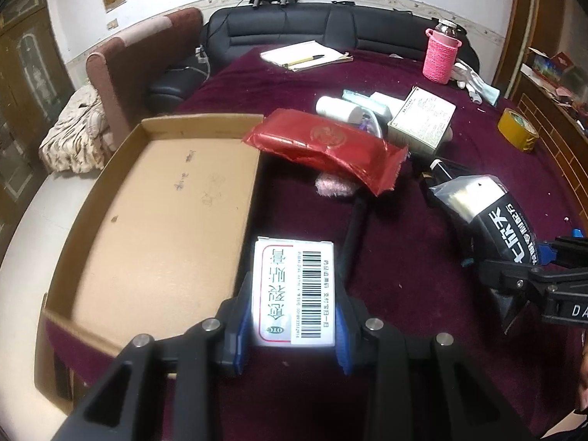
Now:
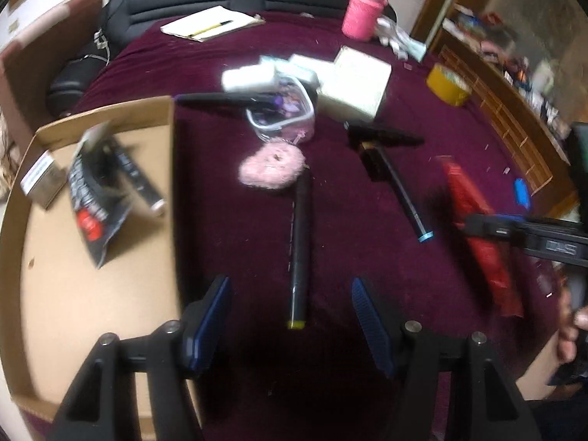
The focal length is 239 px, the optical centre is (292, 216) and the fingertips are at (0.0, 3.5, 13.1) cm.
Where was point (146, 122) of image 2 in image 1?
[239, 133]
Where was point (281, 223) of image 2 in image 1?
[338, 233]
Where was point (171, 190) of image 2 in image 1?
[251, 191]
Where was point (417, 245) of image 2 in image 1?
[457, 269]
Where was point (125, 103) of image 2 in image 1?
[222, 114]
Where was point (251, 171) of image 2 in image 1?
[321, 185]
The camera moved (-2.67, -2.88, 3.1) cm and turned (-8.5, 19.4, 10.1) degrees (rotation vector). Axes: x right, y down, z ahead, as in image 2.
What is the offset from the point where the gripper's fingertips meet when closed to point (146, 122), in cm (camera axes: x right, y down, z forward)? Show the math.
In image 1: (239, 133)
Lens distortion: too large to triangulate
Depth by eye ≈ 22.5 cm
Right of the camera ≈ -17.1 cm
Down from the camera ≈ -10.9 cm
From the fingertips = (right, down, depth) − fingertips = (-17.1, -10.9, 22.5) − (0.0, 3.5, 13.1) = (-17.1, -14.4, 9.4) cm
Is that point where the fingertips would close? no
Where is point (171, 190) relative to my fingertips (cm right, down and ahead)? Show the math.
In image 1: (251, 191)
Lens distortion: too large to triangulate
Depth by eye ≈ 16.7 cm
Right of the camera ≈ -9.4 cm
Down from the camera ≈ -2.0 cm
From the fingertips = (right, down, depth) − fingertips = (-9.4, -2.0, 16.7) − (0.0, 3.5, 13.1) = (-9.4, -5.5, 3.6) cm
Is that point where the fingertips would close? no
